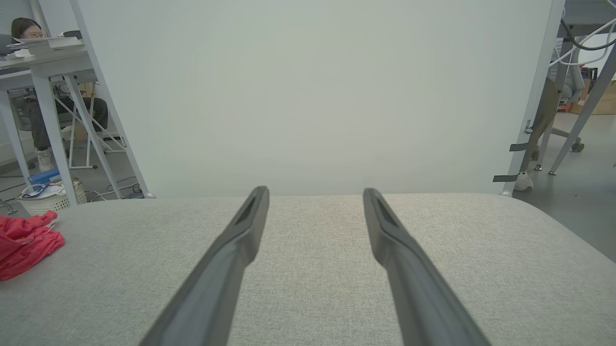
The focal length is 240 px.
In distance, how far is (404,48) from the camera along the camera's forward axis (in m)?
0.555

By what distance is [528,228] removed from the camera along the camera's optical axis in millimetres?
353

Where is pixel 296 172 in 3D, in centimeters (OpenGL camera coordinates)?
(-3.2, -0.1, -73.7)

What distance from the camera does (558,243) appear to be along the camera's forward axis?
0.320m

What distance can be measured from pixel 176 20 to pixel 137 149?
1.437 ft

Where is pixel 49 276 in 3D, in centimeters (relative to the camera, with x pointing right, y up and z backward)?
(-37.8, -15.3, -32.5)

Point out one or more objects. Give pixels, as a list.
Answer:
- garment (24, 242)
- seated person (28, 34)

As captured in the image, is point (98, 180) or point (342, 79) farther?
point (98, 180)

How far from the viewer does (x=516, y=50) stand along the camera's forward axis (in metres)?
0.524

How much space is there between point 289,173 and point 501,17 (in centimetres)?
64.5

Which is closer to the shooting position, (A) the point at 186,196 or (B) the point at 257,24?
(B) the point at 257,24

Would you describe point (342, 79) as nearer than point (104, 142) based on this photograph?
Yes

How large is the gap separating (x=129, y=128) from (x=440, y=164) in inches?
38.00

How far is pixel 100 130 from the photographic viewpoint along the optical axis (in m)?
2.401

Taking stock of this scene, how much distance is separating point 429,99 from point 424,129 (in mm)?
78

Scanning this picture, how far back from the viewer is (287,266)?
12.14 inches

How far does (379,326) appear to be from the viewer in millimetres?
230

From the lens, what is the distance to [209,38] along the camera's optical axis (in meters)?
0.602
